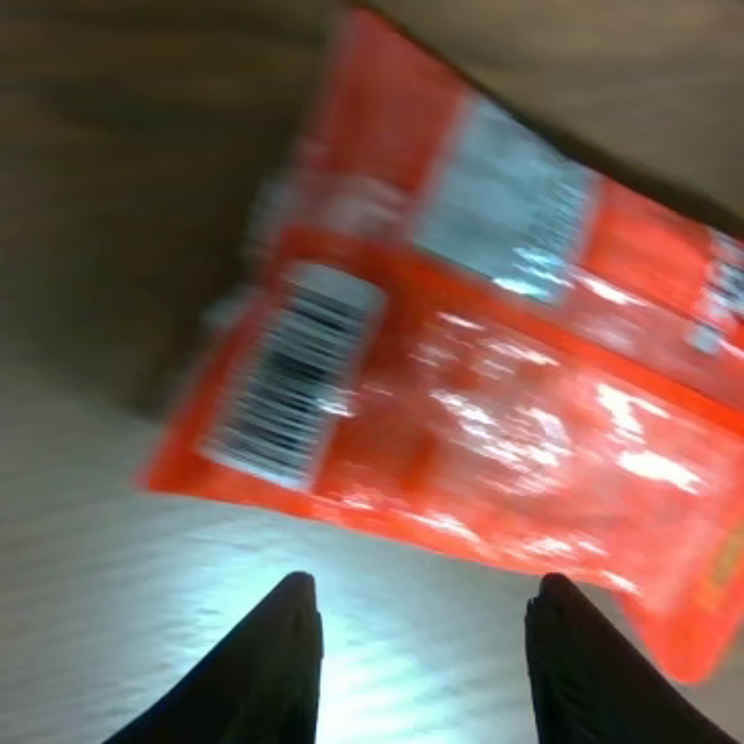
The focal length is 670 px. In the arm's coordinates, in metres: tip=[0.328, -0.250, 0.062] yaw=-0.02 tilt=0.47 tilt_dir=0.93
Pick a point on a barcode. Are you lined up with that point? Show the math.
Barcode: pixel (273, 430)
Going straight down, the gripper lands at: (355, 523)
Offset right in the image ≈ -0.016 m
Offset up in the image ≈ 0.020 m
Image right, in the arm's axes = (cos(yaw), sin(yaw)) = (cos(-0.02), sin(-0.02)) = (1.000, -0.020)
Image up, in the arm's axes = (-sin(yaw), cos(yaw)) = (0.020, 1.000)
Move = offset right × image right + offset up × image up = -0.016 × (1.000, -0.020) + 0.020 × (0.020, 1.000) = (-0.016, 0.020) m
New position = tip + move = (0.328, -0.250) + (-0.016, 0.020) = (0.312, -0.230) m
Distance to move = √((-0.016)² + 0.020²) = 0.026 m
Lined up (within 0.02 m)? 0.026 ≥ 0.02, so no
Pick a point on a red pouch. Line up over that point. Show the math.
Red pouch: pixel (534, 383)
Going straight down, the gripper lands at: (355, 523)
Offset right in the image ≈ 0.032 m
Offset up in the image ≈ 0.030 m
Image right, in the arm's axes = (cos(yaw), sin(yaw)) = (cos(-0.02), sin(-0.02)) = (1.000, -0.020)
Image up, in the arm's axes = (-sin(yaw), cos(yaw)) = (0.020, 1.000)
Move = offset right × image right + offset up × image up = 0.032 × (1.000, -0.020) + 0.030 × (0.020, 1.000) = (0.033, 0.029) m
New position = tip + move = (0.328, -0.250) + (0.033, 0.029) = (0.361, -0.221) m
Distance to move = √(0.033² + 0.029²) = 0.044 m
Lined up before moving (within 0.02 m)? 0.044 ≥ 0.02, so no
